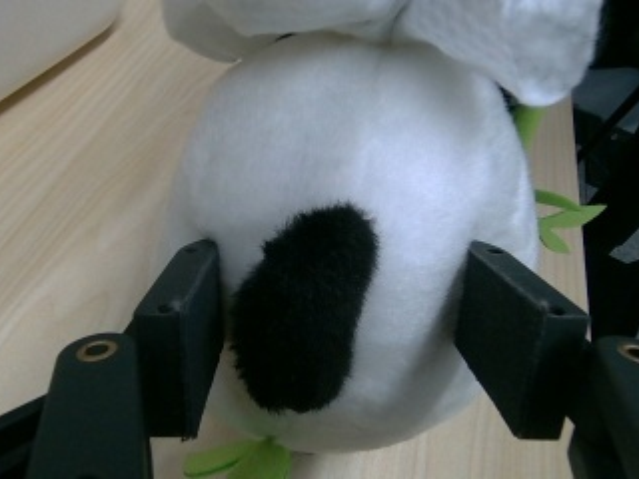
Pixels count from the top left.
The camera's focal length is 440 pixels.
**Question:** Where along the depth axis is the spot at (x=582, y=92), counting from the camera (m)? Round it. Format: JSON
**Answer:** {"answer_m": 1.39}

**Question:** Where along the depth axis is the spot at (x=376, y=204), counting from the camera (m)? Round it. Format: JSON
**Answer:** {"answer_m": 0.08}

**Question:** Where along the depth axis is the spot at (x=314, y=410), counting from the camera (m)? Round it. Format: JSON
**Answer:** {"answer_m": 0.09}

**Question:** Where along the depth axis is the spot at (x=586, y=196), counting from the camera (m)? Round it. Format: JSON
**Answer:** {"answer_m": 1.26}

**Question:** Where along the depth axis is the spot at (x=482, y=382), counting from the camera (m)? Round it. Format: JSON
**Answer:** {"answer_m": 0.08}

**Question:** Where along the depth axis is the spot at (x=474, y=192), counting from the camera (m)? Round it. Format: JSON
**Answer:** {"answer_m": 0.09}

